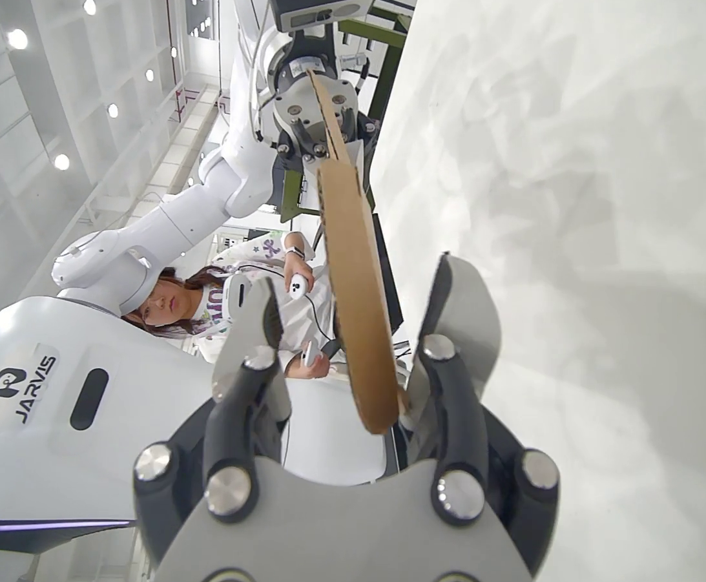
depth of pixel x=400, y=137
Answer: I'd estimate 51.5 cm.
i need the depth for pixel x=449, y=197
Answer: I'd say 36.8 cm.
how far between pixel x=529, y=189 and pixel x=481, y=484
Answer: Just about 24.9 cm.
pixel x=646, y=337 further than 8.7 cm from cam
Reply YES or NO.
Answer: YES
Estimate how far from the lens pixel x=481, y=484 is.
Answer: Roughly 6.2 cm from the viewpoint.
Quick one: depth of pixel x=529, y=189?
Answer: Depth: 24.2 cm.
